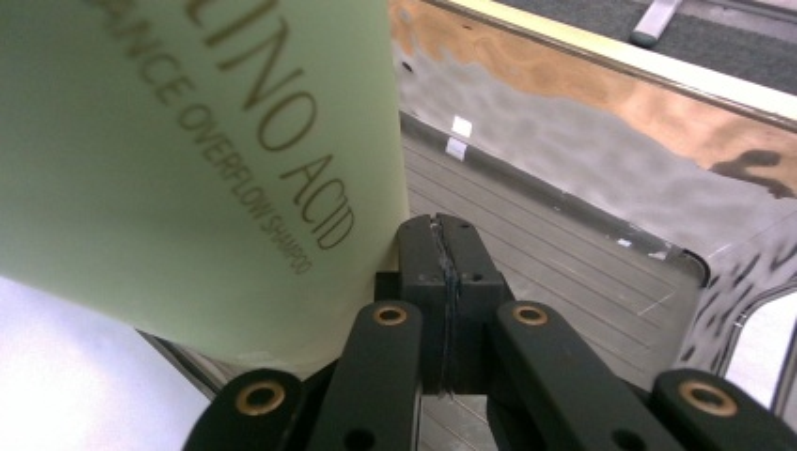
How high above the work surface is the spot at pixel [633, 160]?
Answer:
About 36 mm.
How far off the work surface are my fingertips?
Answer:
About 72 mm.
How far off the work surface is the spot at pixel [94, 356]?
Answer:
About 0 mm.
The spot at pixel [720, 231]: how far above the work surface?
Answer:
About 21 mm.
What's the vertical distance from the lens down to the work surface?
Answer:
About 175 mm.
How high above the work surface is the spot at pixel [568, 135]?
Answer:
About 34 mm.
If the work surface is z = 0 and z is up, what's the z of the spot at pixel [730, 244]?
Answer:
About 18 mm.
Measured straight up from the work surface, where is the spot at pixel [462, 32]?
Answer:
About 65 mm.
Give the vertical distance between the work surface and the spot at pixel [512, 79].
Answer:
About 52 mm.
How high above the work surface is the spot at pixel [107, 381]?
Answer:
About 0 mm.
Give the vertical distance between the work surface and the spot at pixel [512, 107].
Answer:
About 37 mm.
